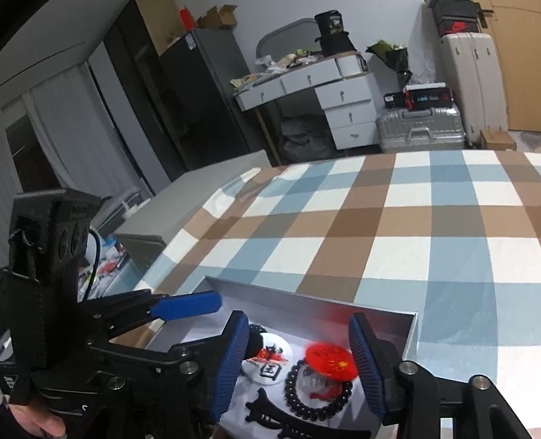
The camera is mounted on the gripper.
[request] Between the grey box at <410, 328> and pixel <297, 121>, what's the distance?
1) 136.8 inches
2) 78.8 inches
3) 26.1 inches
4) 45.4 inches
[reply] 2) 78.8 inches
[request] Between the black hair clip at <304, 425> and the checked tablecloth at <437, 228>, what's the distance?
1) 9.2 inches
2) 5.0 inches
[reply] 1) 9.2 inches
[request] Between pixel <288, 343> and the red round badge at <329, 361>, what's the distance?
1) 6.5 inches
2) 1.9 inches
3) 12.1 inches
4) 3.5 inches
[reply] 2) 1.9 inches
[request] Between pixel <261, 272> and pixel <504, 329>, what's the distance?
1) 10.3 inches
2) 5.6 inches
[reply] 1) 10.3 inches
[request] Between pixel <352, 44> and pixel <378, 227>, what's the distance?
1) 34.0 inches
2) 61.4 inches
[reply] 2) 61.4 inches
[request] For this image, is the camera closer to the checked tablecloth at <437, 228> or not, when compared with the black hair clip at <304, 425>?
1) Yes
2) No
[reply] 2) No
